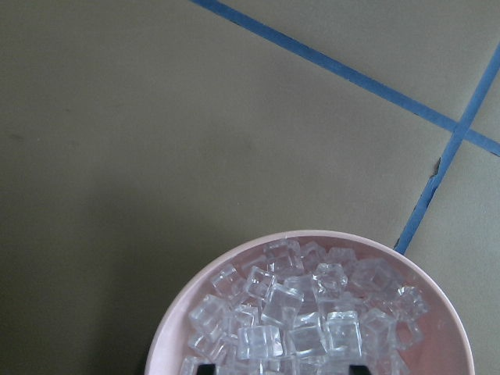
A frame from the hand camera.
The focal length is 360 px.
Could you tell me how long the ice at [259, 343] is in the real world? 30 mm.
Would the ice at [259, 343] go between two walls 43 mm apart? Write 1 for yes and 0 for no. 1
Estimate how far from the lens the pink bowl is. 240 mm.
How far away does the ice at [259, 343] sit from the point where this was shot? 244 mm.
